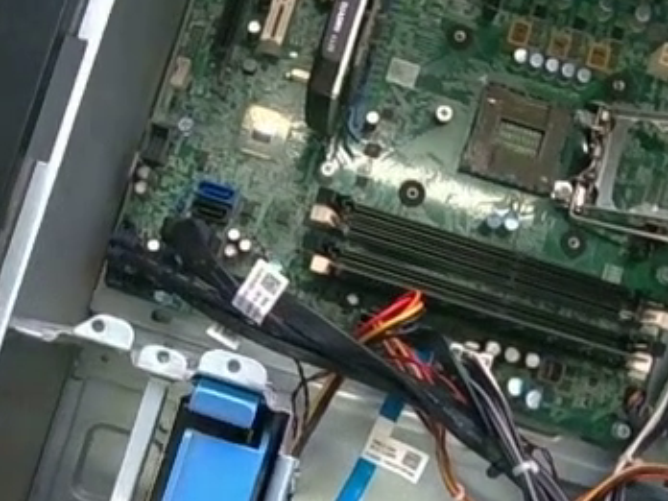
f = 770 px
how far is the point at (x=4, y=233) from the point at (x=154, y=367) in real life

4.8 centimeters

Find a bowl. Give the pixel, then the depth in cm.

I can't tell, because I don't see any bowl.

